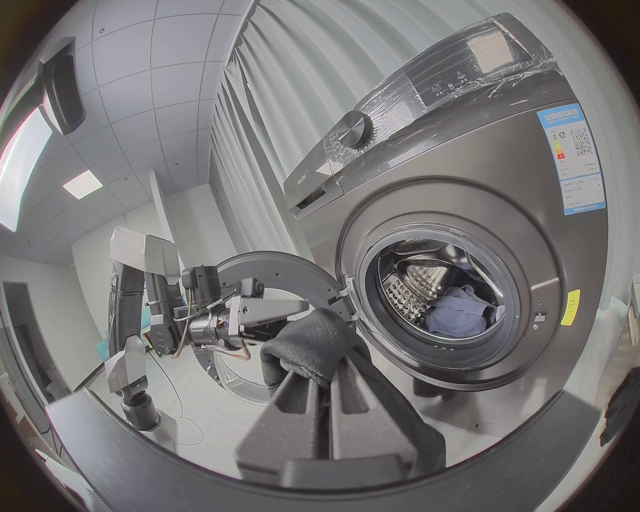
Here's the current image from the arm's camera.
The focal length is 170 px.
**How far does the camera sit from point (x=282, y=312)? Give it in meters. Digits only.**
0.157

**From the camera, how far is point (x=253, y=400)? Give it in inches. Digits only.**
13.1

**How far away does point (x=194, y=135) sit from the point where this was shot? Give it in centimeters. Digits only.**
210.0

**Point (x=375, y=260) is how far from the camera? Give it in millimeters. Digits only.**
363

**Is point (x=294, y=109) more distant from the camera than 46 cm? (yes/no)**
yes

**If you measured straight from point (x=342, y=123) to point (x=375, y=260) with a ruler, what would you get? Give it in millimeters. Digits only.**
271

